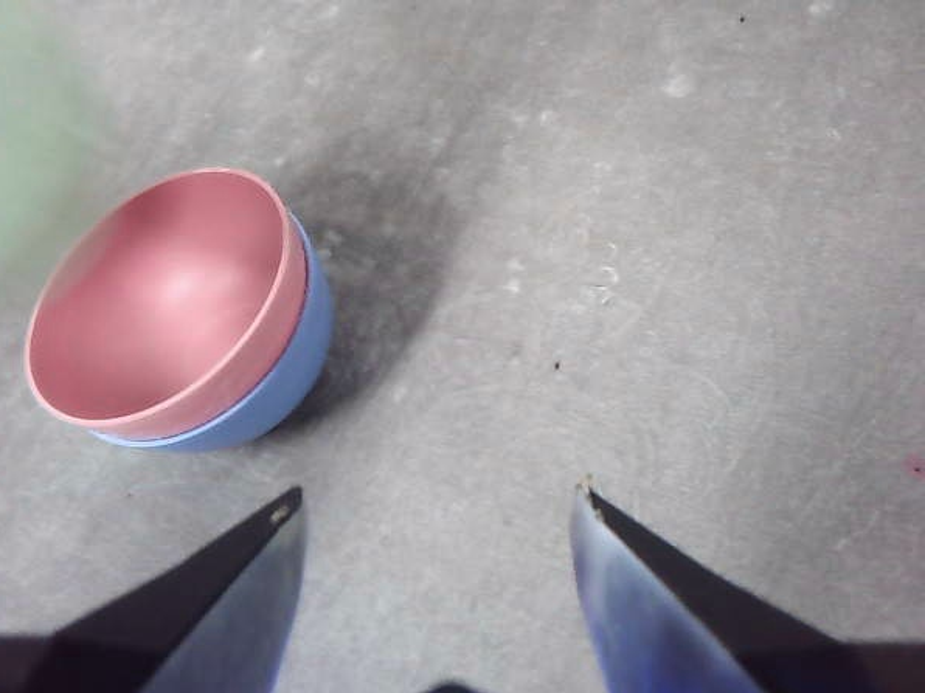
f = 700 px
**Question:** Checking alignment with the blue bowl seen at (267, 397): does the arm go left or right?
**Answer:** Left

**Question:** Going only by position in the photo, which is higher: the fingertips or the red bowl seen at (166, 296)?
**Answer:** The red bowl seen at (166, 296)

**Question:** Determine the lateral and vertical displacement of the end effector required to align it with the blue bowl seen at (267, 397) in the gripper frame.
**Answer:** 7.9 centimetres to the left and 5.5 centimetres down

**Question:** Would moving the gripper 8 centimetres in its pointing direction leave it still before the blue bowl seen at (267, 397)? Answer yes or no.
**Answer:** Yes

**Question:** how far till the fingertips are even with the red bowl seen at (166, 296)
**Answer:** 28.1 centimetres

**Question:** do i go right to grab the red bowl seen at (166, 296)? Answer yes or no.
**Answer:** No

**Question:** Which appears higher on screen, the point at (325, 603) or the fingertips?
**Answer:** The fingertips

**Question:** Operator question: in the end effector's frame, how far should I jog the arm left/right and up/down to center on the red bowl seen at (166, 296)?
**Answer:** 15.8 centimetres to the left and 3.5 centimetres down

